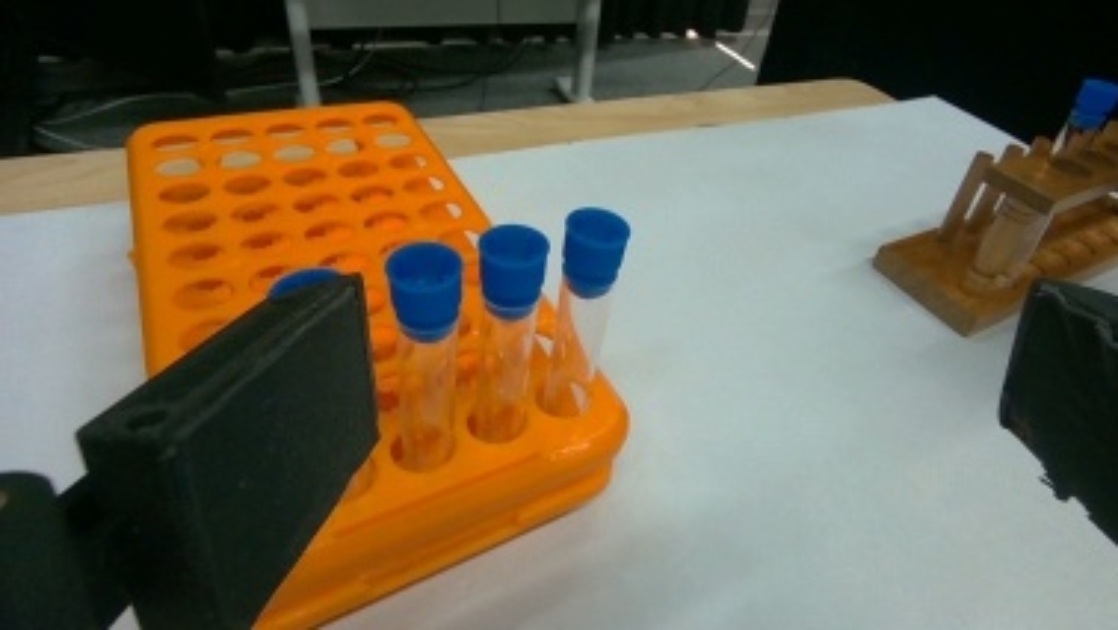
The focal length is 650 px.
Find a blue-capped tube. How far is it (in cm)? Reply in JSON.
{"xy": [598, 232], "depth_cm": 16.0}
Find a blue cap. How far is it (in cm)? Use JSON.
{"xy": [424, 264], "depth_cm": 14.3}
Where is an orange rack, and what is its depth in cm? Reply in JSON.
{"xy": [276, 193], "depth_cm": 26.7}
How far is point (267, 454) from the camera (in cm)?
6.5
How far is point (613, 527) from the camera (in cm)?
22.4
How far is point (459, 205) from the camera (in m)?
0.280
